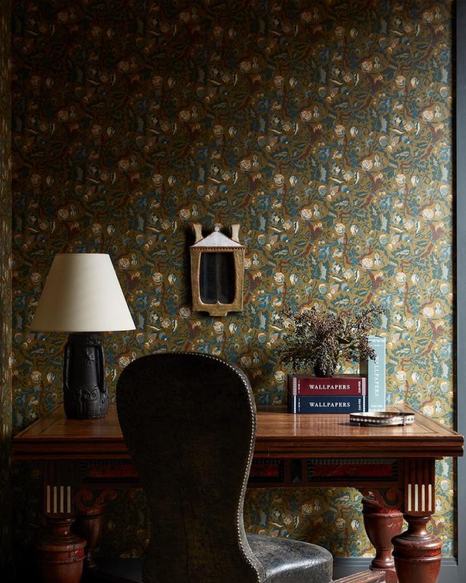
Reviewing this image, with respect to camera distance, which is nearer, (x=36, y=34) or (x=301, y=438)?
(x=301, y=438)

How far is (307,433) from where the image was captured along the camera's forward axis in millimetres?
2858

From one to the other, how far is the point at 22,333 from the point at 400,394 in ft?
5.54

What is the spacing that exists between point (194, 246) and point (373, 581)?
62.5 inches

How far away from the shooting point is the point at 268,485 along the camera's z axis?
2.89 meters

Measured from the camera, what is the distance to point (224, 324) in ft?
12.0

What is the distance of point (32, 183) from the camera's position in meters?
3.64

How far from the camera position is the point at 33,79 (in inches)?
144

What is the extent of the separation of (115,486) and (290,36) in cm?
208

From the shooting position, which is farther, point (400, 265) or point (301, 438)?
point (400, 265)

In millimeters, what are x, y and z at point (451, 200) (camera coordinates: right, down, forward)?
(960, -400, 3706)

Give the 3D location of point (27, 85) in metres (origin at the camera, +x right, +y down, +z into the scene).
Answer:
(-0.90, -0.90, 3.65)

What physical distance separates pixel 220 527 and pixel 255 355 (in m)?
1.37

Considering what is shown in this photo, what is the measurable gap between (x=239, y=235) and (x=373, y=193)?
24.3 inches

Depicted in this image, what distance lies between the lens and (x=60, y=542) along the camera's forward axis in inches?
111

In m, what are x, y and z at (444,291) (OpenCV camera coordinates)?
(0.93, 0.00, 3.70)

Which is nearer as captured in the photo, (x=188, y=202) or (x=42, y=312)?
(x=42, y=312)

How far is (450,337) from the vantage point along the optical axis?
3683 millimetres

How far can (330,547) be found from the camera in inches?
144

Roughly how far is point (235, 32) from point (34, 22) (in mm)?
878

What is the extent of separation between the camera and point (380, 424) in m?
3.01
